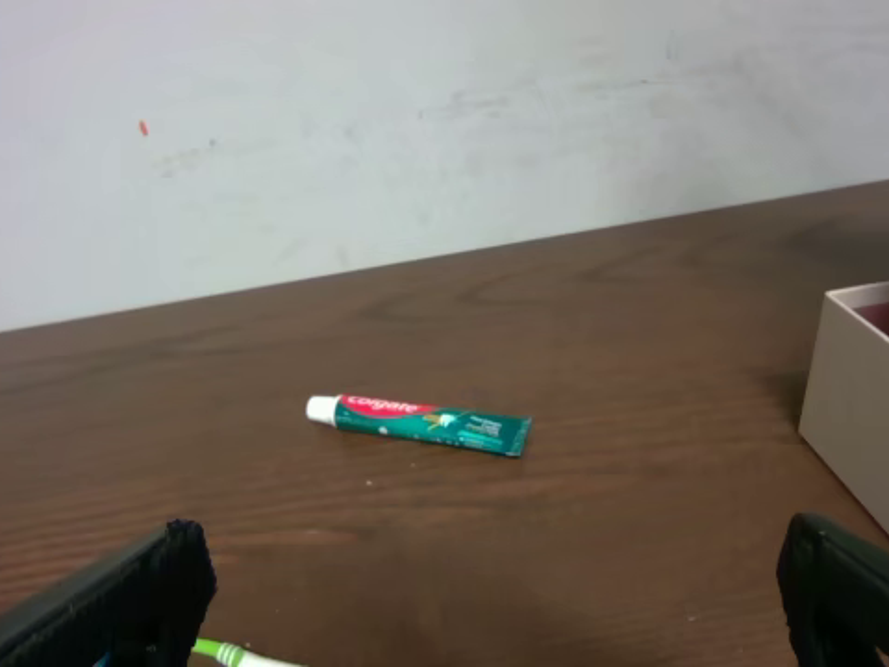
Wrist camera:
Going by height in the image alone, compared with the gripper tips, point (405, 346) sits higher.
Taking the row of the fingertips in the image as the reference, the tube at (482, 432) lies above it.
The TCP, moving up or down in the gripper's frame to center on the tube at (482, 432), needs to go 14.0 cm down.
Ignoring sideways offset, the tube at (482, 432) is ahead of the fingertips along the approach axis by 23.0 cm.
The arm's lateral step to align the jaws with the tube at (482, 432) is 0.1 cm right.
